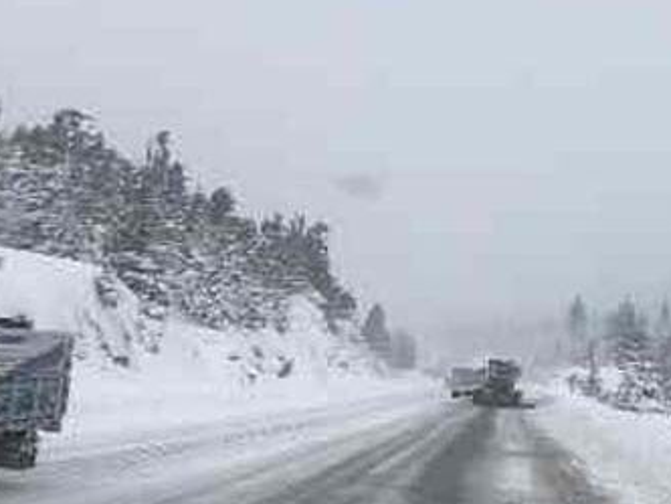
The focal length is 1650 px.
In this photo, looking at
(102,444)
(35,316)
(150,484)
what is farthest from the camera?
(35,316)

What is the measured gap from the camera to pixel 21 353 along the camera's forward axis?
19674 millimetres

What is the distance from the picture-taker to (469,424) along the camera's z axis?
50214 mm

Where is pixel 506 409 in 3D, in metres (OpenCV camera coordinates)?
(7.47, 6.89, 71.66)

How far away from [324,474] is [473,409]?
148 ft

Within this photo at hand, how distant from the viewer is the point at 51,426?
21285 millimetres

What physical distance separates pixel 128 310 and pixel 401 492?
55517 millimetres

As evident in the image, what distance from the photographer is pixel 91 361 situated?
2460 inches

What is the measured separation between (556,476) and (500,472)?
1.01 m

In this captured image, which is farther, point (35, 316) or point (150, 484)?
point (35, 316)

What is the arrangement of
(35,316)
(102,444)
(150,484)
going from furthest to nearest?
(35,316)
(102,444)
(150,484)

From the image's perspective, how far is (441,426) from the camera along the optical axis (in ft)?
155

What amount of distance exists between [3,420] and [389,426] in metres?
26.6

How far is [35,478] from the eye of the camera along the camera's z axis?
68.1 feet

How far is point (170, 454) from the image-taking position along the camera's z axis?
26.8m

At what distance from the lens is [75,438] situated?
29355 millimetres

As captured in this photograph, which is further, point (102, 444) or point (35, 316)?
point (35, 316)

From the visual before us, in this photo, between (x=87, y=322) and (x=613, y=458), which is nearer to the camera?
(x=613, y=458)

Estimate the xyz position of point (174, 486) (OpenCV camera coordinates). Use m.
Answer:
(-1.98, 2.89, 20.37)

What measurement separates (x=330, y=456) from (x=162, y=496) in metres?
10.4

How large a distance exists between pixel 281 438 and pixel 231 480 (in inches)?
493

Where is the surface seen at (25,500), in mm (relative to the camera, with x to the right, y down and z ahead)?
(-3317, 2662, 17762)

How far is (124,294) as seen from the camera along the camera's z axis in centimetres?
7719
